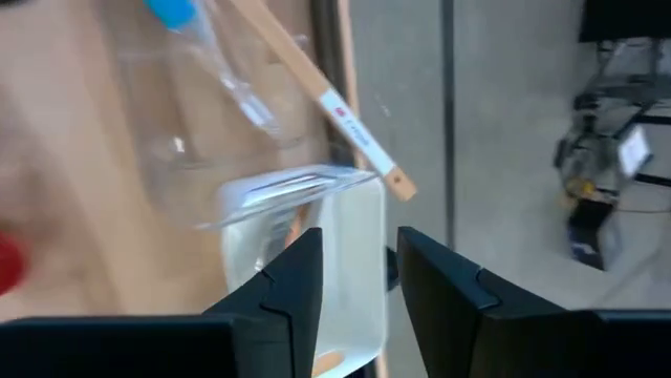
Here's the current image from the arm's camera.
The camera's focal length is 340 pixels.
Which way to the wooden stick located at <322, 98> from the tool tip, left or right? left
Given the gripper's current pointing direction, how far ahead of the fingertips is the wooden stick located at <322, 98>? 15.0 cm
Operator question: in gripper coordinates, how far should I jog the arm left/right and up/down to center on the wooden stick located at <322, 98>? left 1.9 cm, up 2.9 cm
